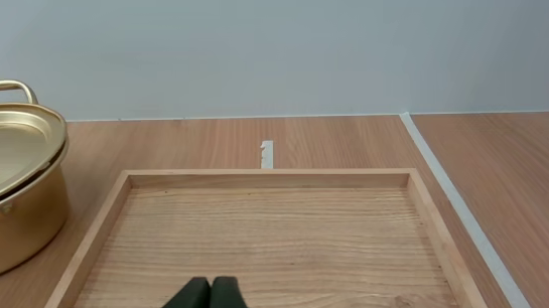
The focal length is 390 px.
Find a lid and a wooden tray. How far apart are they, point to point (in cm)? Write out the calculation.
Lid: pixel (10, 141), depth ≈ 30.3 cm
Wooden tray: pixel (345, 259), depth ≈ 27.6 cm
Offset across the image ≈ 26.9 cm
Depth offset = 30.3 − 27.6 = 2.7 cm
Straight-line distance = √(offset across the image² + depth offset²) = √(26.9² + 2.7²) = 27.0 cm
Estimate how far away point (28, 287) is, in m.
0.28
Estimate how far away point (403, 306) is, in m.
0.24
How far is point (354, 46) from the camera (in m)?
0.42
